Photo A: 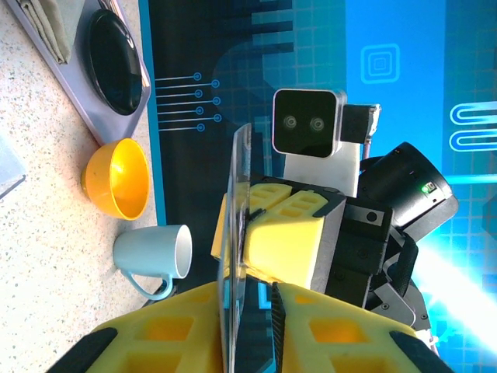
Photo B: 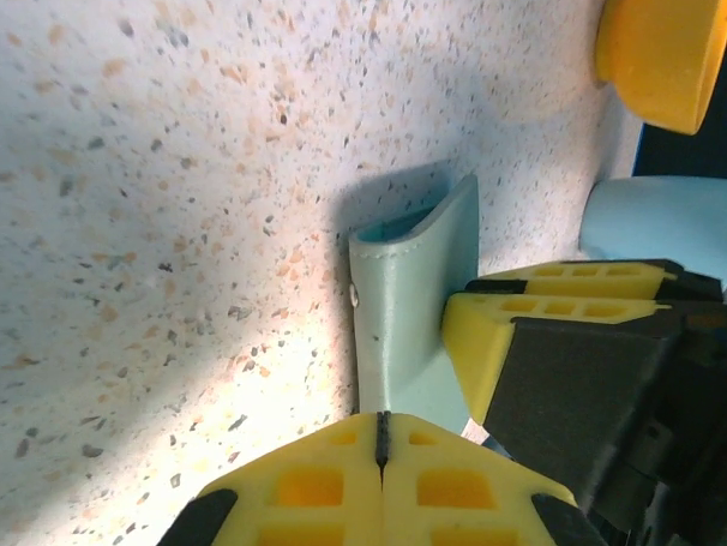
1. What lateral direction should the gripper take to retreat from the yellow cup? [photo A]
right
